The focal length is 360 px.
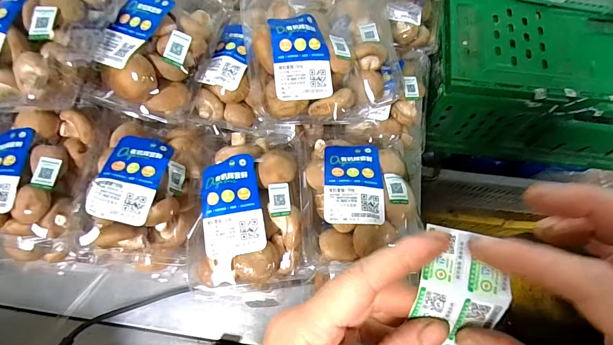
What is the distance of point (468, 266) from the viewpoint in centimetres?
16.2

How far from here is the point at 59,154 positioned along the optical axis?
0.394 m

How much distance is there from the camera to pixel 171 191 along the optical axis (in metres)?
0.371

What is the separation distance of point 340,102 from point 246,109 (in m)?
0.125

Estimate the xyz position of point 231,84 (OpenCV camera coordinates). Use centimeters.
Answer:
(-8.8, -10.3, 41.7)

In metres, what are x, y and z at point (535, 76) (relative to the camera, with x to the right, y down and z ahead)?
(0.368, -0.154, 0.570)

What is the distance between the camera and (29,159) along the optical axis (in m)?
0.384

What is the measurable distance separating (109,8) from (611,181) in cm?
117.7

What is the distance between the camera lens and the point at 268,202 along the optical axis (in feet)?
1.183

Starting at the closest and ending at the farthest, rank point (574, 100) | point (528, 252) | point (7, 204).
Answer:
1. point (528, 252)
2. point (7, 204)
3. point (574, 100)

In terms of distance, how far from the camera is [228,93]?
42.4cm

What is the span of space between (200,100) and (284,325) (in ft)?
1.127

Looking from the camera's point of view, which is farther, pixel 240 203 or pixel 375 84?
pixel 375 84

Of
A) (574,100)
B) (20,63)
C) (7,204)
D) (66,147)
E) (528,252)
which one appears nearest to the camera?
(528,252)

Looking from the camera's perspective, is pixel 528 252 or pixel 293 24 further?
pixel 293 24

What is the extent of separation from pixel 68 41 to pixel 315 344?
0.382 metres

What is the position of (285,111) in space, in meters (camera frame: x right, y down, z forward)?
(-0.023, -0.065, 0.380)

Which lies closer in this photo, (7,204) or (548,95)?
(7,204)

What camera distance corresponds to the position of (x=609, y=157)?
71.9 cm

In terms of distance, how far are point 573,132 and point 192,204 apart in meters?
0.686

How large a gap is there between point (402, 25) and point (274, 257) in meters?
0.410

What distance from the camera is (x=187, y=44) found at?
1.237 feet

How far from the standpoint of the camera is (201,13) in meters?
0.430
